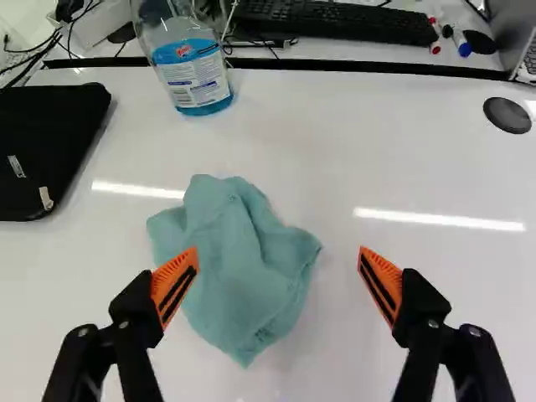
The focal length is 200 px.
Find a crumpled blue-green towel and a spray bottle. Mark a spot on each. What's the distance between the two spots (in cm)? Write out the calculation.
Crumpled blue-green towel: pixel (239, 277), depth: about 21.0 cm
Spray bottle: pixel (197, 70), depth: about 29.9 cm
Gap in the image plane: about 29.1 cm
Depth gap = 29.9 - 21.0 = 8.9 cm
Total distance = sqrt(gap in the image plane^2 + depth gap^2) = sqrt(29.1^2 + 8.9^2) = 30.4 cm
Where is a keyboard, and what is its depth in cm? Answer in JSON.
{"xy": [335, 20], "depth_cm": 42.1}
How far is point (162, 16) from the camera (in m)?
0.256
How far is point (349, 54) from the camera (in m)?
0.424
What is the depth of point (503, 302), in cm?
24.1
